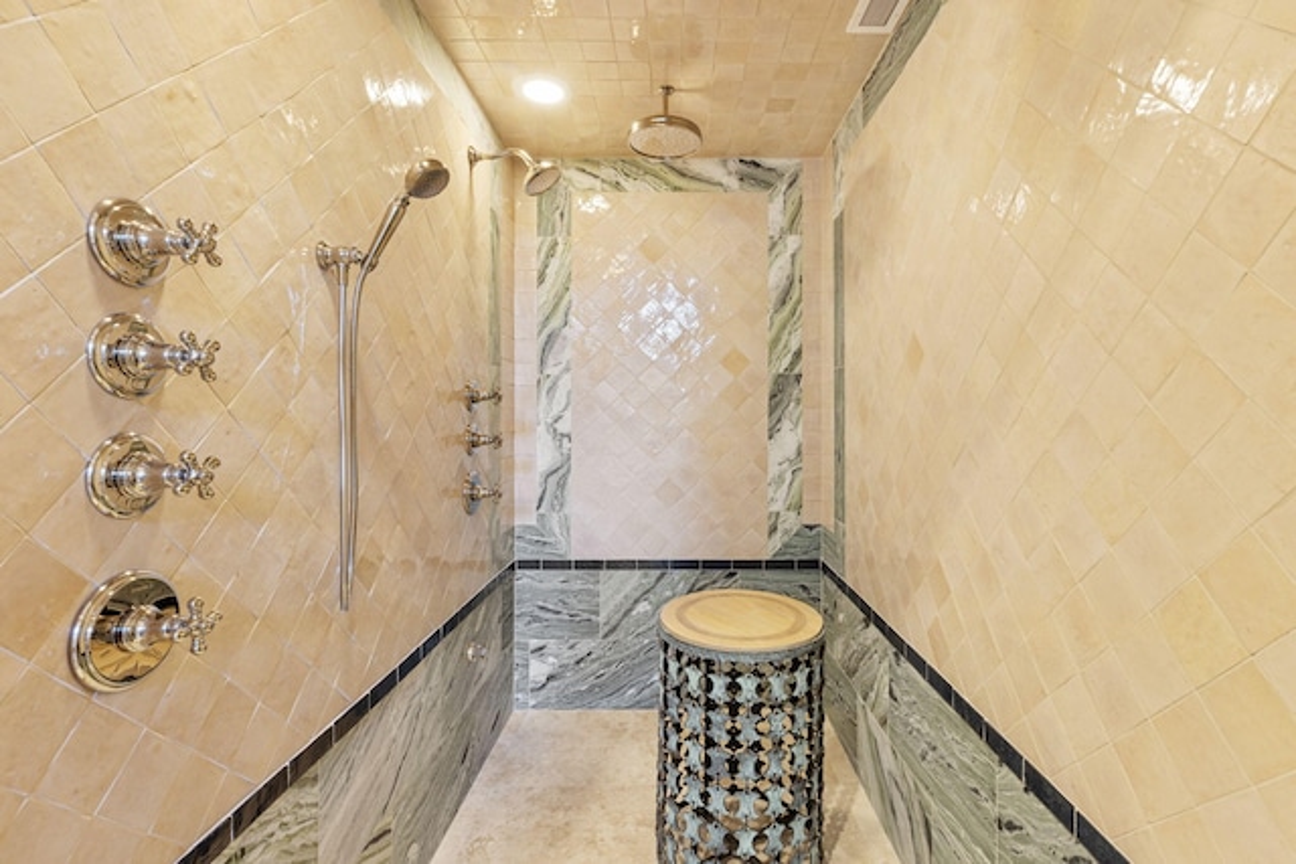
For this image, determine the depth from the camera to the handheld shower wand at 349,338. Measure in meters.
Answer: 1.226
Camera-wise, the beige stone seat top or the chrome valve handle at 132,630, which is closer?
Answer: chrome valve handle
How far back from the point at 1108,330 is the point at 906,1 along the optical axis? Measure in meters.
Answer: 0.511
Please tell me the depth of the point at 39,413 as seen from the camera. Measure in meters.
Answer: 0.804
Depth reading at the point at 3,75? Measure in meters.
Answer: 0.772
